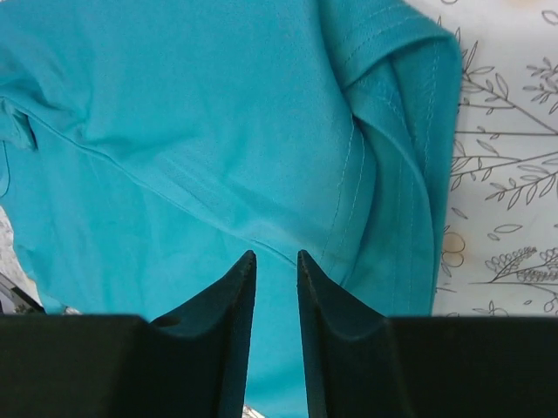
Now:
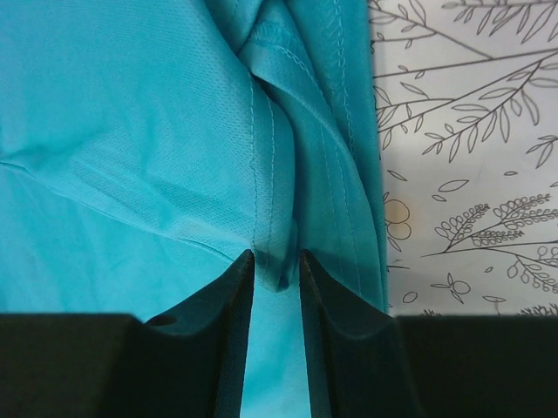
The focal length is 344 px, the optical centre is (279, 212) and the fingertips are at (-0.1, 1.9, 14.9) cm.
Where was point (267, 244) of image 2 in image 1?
[336, 255]
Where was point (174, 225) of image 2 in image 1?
[248, 227]
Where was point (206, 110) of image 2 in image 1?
[305, 136]
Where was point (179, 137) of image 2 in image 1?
[269, 153]
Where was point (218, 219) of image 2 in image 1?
[293, 228]
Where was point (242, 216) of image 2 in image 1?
[317, 228]
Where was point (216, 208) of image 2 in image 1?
[293, 218]
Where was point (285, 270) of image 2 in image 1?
[343, 280]
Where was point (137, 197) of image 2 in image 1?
[214, 197]
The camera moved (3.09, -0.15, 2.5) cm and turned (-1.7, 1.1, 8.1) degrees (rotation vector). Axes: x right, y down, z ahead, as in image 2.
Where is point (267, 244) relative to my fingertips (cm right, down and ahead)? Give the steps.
Match in image 1: (336, 255)
Lens distortion: small
Without the rotation = (336, 255) rotated by (1.7, -1.1, -8.1) degrees = (334, 237)
Disparity in x = 334 − 267 = 67 px
Pixels from centre = 334 − 279 = 55 px
Depth = (focal length × move right − pixels from centre × move ahead) ÷ disparity = (344 × 3.09 − 55 × 2.5) ÷ 67 = (1062.96 − 137.5) ÷ 67 = 925.46 ÷ 67 = 13.8 cm
Right of the camera = (x − centre x) × depth ÷ focal length = (267 − 279) × 13.8 ÷ 344 = -0.5 cm
Down from the camera = (y − centre y) × depth ÷ focal length = (244 − 212) × 13.8 ÷ 344 = 1.3 cm
Offset = (right, down, depth) − fingertips = (-0.5, 1.3, 13.8) − (-0.1, 1.9, 14.9) = (-0.4, -0.6, -1.1) cm
Between the fingers? maybe
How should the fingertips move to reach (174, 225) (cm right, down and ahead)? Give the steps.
Match in image 1: (248, 227)
Lens distortion: small
Without the rotation = (248, 227) rotated by (1.7, -1.1, -8.1) degrees = (243, 222)
Disparity in x = 243 − 174 = 69 px
Pixels from centre = 243 − 279 = -36 px
Depth = (focal length × move right − pixels from centre × move ahead) ÷ disparity = (344 × 3.09 − (-36) × 2.5) ÷ 69 = (1062.96 − (-90)) ÷ 69 = 1152.96 ÷ 69 = 16.7 cm
Right of the camera = (x − centre x) × depth ÷ focal length = (174 − 279) × 16.7 ÷ 344 = -5.1 cm
Down from the camera = (y − centre y) × depth ÷ focal length = (225 − 212) × 16.7 ÷ 344 = 0.6 cm
Offset = (right, down, depth) − fingertips = (-5.1, 0.6, 16.7) − (-0.1, 1.9, 14.9) = (-5.0, -1.3, 1.8) cm
Between the fingers? no
